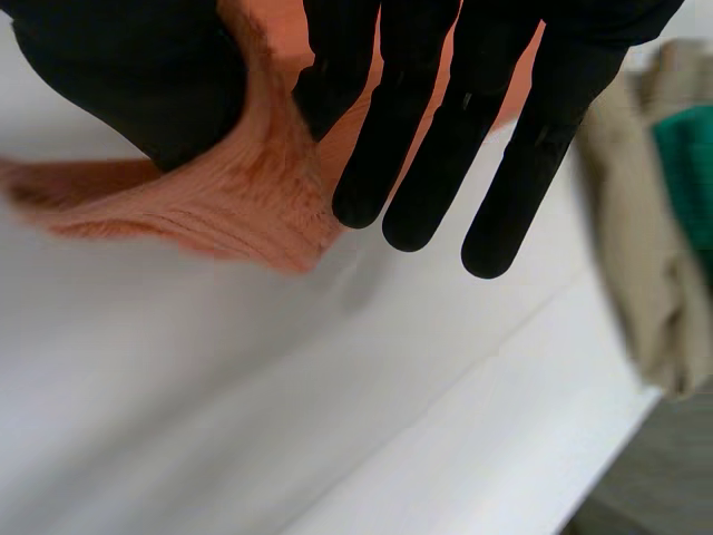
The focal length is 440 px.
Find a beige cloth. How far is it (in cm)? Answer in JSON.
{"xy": [650, 264], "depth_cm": 28.0}
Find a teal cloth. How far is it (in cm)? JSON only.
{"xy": [684, 134], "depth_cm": 26.8}
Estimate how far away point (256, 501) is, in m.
0.185
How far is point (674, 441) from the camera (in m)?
0.887
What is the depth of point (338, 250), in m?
0.208
